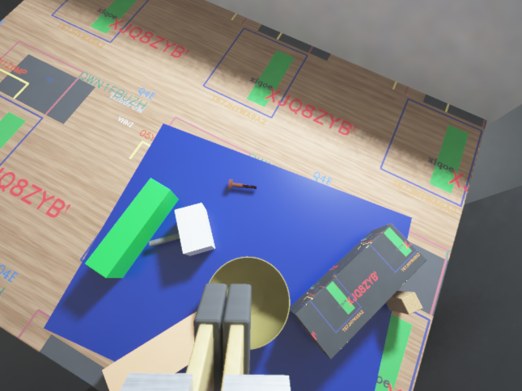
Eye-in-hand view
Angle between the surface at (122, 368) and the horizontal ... 0 deg
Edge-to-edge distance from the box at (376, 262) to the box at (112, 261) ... 26 cm
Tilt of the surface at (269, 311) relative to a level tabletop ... 42 deg
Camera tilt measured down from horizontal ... 74 deg
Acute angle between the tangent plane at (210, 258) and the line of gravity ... 90 deg
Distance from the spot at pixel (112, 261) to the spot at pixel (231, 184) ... 22 cm
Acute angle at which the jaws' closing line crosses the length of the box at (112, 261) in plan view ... 61 deg
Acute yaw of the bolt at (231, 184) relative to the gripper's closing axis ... 5 deg
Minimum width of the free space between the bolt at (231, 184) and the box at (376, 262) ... 19 cm
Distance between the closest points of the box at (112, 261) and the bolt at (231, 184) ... 9 cm
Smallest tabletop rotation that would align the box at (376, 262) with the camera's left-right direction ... 40 deg
